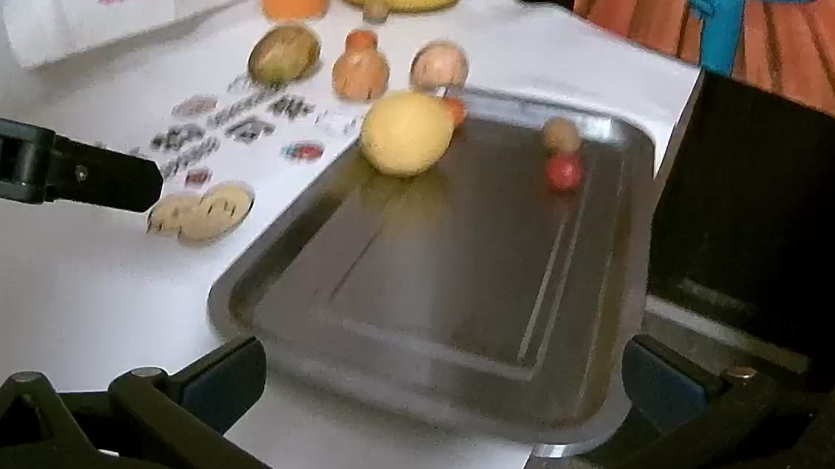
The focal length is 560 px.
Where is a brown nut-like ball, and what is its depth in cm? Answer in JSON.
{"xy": [560, 136], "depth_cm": 39.4}
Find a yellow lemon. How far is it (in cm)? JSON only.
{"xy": [406, 134], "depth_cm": 34.7}
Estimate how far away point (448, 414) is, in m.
0.218
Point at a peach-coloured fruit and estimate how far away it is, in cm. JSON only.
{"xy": [440, 66], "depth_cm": 46.4}
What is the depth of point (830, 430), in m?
0.060
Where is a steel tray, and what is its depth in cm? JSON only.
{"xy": [460, 282], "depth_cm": 29.4}
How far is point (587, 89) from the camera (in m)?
0.521
